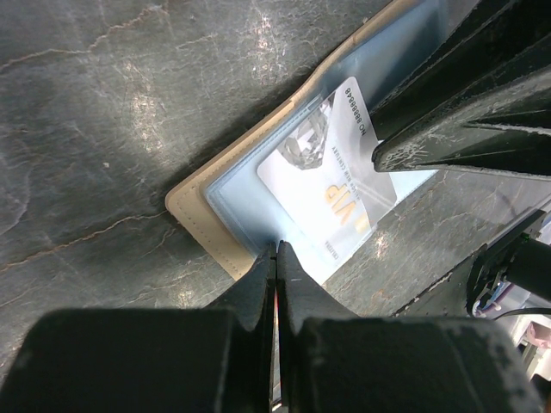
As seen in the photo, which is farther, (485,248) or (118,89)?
(485,248)

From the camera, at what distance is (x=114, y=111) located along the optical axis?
3.76 inches

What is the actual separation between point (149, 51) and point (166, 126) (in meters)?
0.022

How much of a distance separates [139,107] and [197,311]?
0.084 meters

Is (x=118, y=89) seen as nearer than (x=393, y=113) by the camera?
Yes

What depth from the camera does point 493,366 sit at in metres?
0.030

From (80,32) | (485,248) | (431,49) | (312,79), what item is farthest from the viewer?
(485,248)

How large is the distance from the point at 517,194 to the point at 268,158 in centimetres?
37.5

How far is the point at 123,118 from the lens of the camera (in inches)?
3.84

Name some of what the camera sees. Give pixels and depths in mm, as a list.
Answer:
- white credit card [331,176]: 151 mm

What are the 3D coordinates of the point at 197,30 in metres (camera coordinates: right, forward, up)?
(-0.025, 0.101, 0.053)

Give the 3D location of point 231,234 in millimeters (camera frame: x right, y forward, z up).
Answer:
(-19, 133, -11)

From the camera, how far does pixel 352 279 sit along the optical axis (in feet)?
0.713

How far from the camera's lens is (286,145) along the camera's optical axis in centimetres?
13.1

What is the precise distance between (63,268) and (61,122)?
0.148ft

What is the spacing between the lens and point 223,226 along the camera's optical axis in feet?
0.423

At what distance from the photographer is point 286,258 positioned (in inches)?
4.75

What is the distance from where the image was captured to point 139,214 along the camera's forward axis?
0.368 ft
